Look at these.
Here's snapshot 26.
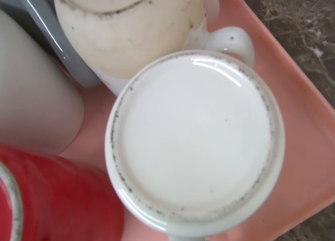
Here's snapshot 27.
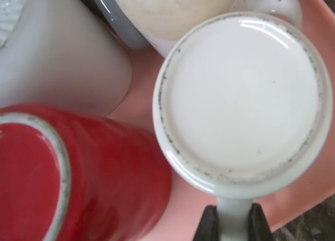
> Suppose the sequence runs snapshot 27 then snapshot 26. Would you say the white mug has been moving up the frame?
No
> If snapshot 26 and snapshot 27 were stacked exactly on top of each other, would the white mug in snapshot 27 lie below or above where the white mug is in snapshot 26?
Above
